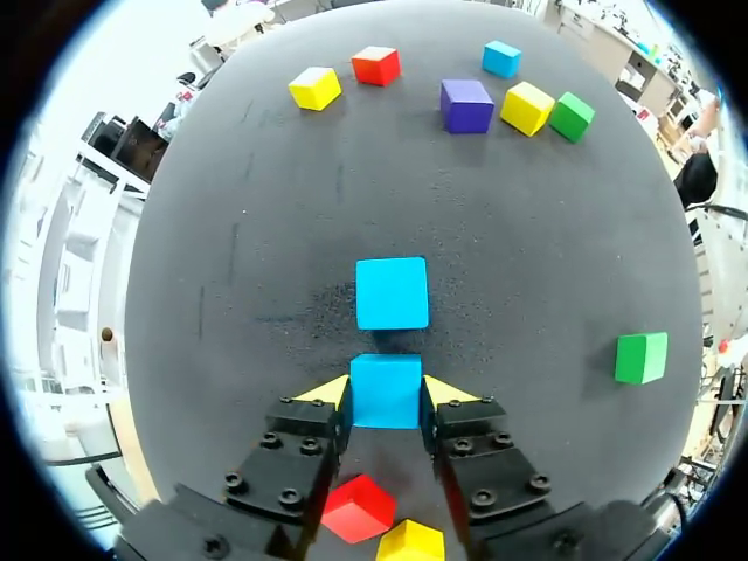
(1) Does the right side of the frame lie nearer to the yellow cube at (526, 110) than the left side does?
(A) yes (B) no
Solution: A
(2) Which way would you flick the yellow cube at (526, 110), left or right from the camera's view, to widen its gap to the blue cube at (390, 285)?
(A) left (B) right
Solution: B
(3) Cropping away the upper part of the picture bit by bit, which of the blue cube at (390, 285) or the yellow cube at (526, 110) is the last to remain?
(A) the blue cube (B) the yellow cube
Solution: A
